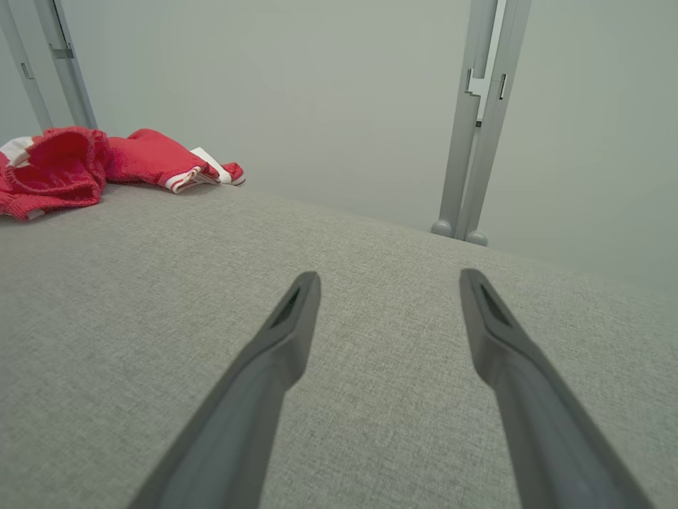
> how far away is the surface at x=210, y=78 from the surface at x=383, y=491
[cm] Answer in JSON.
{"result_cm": 83.2}
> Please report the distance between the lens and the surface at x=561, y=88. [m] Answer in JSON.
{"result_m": 0.463}
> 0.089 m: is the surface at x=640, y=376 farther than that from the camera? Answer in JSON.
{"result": true}
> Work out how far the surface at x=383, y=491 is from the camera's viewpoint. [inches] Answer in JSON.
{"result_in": 5.7}
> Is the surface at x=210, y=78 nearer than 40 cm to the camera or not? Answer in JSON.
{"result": false}
